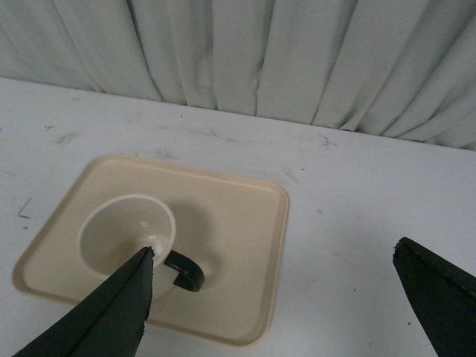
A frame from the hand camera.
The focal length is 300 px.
the mug side-to-side offset: left 5.3 in
fingertip plane to the mug: 8.0 in
